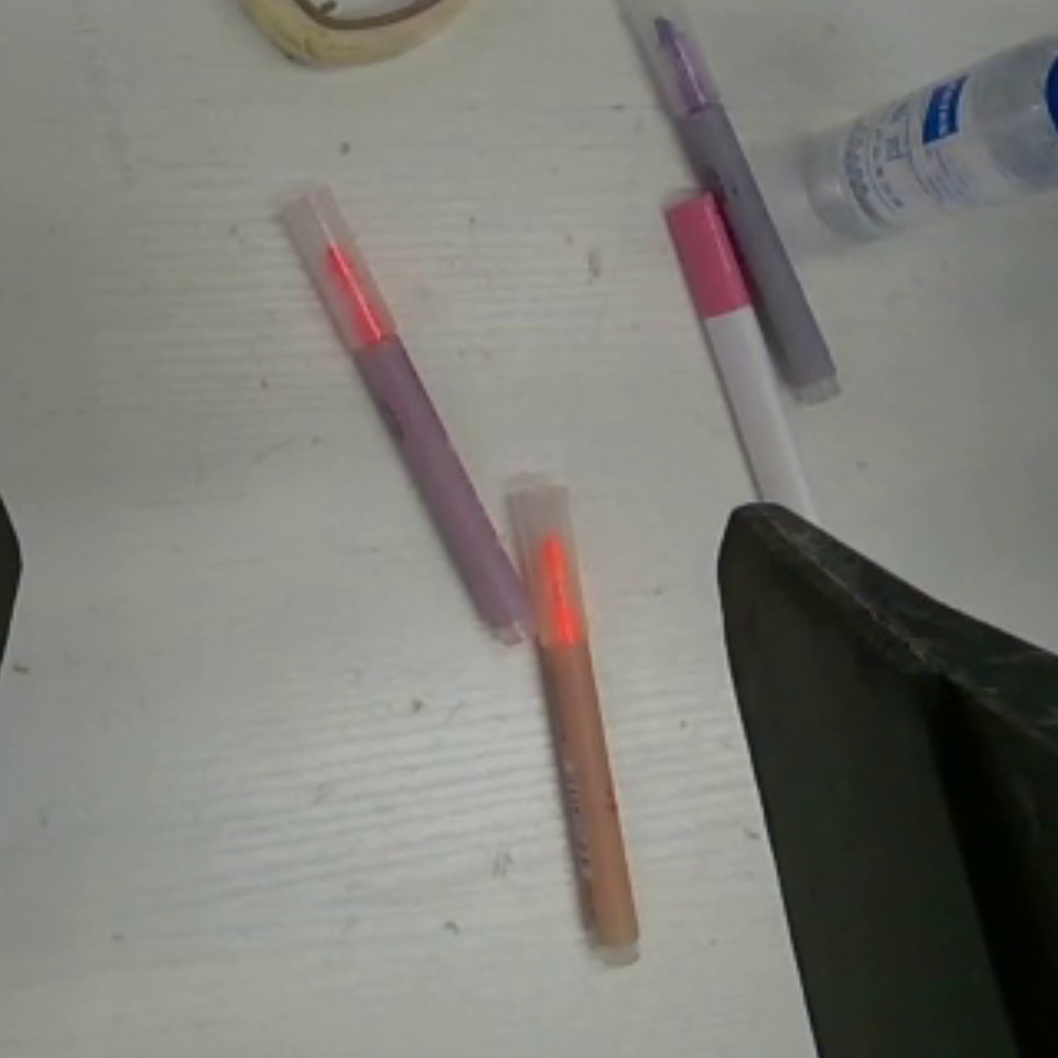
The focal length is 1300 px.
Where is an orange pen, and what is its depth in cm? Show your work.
Pixel: (540, 504)
Endpoints: (535, 482), (615, 965)
Size in the image = √((615 − 535)² + (965 − 482)²) = 490 px
Real size ≈ 12.3 cm
Depth = focal length × real size / size in the image = 1300 × 12.3 / 490 = 32.6 cm
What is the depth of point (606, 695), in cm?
32.7
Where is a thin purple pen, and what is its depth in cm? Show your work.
Pixel: (312, 219)
Endpoints: (300, 196), (522, 639)
Size in the image = √((522 − 300)² + (639 − 196)²) = 496 px
Real size ≈ 12.0 cm
Depth = focal length × real size / size in the image = 1300 × 12.0 / 496 = 31.5 cm
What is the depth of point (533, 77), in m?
0.330
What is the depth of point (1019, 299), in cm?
35.2
